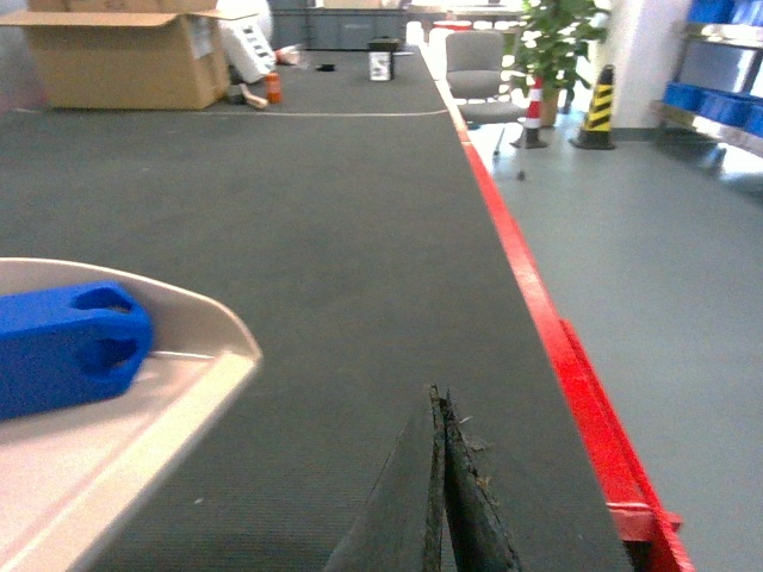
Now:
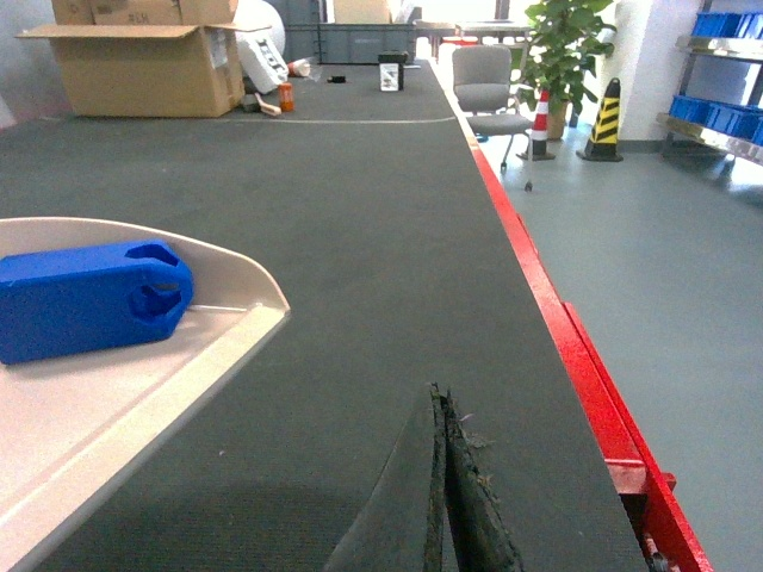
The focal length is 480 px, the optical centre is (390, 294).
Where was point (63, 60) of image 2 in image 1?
[37, 49]
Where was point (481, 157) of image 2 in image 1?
[473, 154]
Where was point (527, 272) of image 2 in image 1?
[522, 284]
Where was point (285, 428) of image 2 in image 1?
[268, 470]
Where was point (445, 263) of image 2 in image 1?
[438, 275]
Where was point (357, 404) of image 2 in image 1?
[345, 441]
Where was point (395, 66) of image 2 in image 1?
[385, 54]
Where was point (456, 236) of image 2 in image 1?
[449, 243]
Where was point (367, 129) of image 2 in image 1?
[357, 123]
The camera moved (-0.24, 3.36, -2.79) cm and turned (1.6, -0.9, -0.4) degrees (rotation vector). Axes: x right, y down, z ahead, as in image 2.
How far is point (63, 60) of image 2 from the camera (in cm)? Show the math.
In image 1: (37, 49)
Lens distortion: small
Corrected for the turn = (37, 49) rotated by (-1.6, 0.9, 0.4) degrees = (55, 66)
Parallax in x = 55 - 63 = -8 px, too small to triangulate
Depth ≈ 142.5 cm
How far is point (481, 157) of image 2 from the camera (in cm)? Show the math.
In image 1: (473, 154)
Lens distortion: small
Corrected for the turn = (473, 154) rotated by (-1.6, 0.9, 0.4) degrees = (481, 169)
Parallax in y = 169 - 157 = 12 px
Pixels from centre = 169 - 294 = -125 px
Depth = (focal length * move down - pixels from centre * move ahead) / parallax = (480 * 3.36 - (-125) * (-2.79)) / 12 = (1612.8 - 348.75) / 12 = 1264.05 / 12 = 105.3 cm
